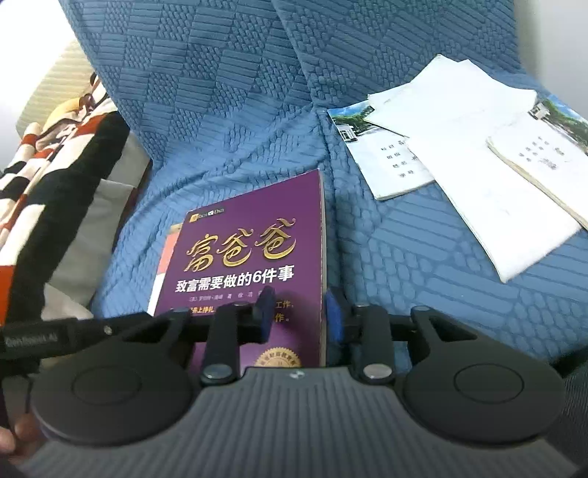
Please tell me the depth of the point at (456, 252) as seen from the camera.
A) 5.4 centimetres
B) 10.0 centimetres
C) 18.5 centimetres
C)
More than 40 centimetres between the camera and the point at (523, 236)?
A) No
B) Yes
A)
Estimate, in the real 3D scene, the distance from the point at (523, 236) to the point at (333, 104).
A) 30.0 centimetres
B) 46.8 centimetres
A)
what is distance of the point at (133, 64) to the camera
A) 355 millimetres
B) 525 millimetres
A)
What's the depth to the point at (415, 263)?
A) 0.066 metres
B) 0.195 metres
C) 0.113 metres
B)
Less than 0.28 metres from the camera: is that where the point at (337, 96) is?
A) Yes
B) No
B)
